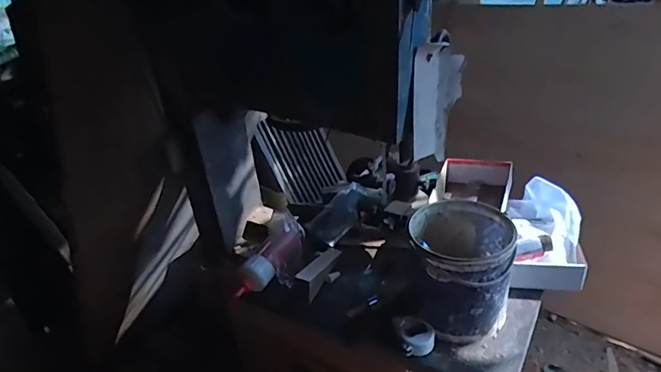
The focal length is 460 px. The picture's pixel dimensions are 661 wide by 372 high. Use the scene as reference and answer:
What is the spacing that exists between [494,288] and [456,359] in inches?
5.54

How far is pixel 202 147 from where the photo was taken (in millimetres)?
1223

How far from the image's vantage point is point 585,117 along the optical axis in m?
2.08

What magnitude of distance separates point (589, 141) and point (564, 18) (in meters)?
0.56

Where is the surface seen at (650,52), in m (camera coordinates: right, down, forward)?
(1.296, -0.540, 1.877)

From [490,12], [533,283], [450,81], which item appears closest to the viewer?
[450,81]

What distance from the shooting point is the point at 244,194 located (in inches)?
54.22

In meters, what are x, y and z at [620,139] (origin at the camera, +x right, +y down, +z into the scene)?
(1.232, -0.197, 1.972)

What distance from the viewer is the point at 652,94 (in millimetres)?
1885

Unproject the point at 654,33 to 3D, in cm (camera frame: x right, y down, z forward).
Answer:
(129.8, -60.9, 185.7)

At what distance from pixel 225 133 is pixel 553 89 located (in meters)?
1.63

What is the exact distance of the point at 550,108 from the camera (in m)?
2.16

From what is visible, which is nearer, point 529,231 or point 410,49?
point 410,49

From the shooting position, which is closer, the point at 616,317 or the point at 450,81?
the point at 450,81

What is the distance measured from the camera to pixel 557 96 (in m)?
2.13

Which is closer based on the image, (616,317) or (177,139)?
(177,139)

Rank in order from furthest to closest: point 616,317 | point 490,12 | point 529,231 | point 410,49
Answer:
point 490,12 > point 616,317 > point 529,231 > point 410,49

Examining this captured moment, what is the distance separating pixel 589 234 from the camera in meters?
2.02

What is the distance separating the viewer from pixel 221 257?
174.9 cm

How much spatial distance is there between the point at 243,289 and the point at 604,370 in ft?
5.02

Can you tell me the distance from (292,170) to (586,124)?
4.357 feet

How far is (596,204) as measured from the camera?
6.616ft

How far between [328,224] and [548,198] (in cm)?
49.5
